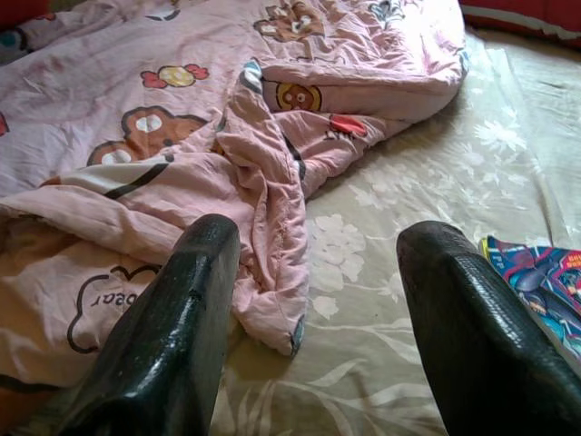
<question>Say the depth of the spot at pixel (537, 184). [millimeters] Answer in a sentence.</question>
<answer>The distance between the lens and the spot at pixel (537, 184) is 613 millimeters.</answer>
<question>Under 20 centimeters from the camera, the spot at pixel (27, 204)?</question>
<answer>No</answer>
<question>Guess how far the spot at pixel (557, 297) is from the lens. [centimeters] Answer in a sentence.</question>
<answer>The camera is separated from the spot at pixel (557, 297) by 45.2 centimeters.</answer>
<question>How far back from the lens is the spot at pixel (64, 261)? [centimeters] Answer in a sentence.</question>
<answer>The distance from the camera to the spot at pixel (64, 261) is 36.9 centimeters.</answer>
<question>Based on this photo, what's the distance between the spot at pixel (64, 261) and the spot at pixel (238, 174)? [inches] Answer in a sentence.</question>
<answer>The estimated distance from the spot at pixel (238, 174) to the spot at pixel (64, 261) is 8.5 inches.</answer>
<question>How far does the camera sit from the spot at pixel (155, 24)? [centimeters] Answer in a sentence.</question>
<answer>From the viewpoint of this photo, the spot at pixel (155, 24) is 71.9 centimeters away.</answer>
